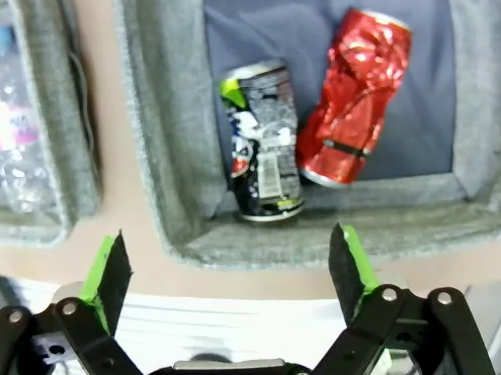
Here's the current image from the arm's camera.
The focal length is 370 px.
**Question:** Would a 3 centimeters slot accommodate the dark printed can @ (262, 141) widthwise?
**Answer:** No

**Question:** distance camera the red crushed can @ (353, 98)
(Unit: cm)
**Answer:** About 24.2 centimeters

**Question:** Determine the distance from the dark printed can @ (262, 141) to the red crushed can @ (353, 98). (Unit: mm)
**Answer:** About 70 millimeters

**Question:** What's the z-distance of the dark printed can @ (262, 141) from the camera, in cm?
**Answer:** About 25.2 centimeters

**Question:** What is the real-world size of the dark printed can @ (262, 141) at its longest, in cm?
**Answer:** About 11.4 centimeters

